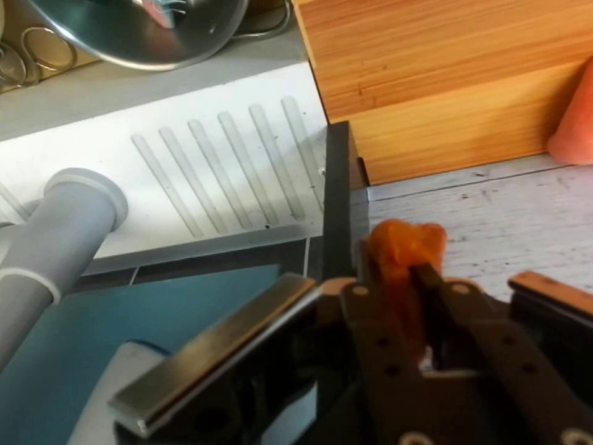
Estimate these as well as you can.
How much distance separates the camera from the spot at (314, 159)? 25.8 centimetres
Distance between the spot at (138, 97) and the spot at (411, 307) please 19.8 centimetres
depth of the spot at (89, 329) 25.6 centimetres
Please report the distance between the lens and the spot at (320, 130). 24.5 centimetres
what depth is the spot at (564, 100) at 21.6 centimetres
